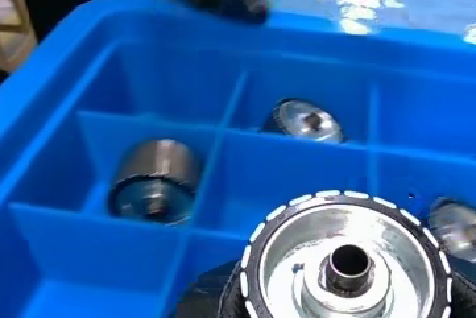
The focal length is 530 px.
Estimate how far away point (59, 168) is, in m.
0.17
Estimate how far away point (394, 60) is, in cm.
19.8
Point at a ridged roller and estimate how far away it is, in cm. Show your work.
Location: (346, 300)
Edges: (245, 302), (450, 302)
Apparent span = 450 - 245 = 205 px
True span ~ 3.2 cm
Distance = focal length * true span / apparent span = 530 * 3.2 / 205 = 8.3 cm
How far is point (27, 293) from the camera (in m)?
0.15
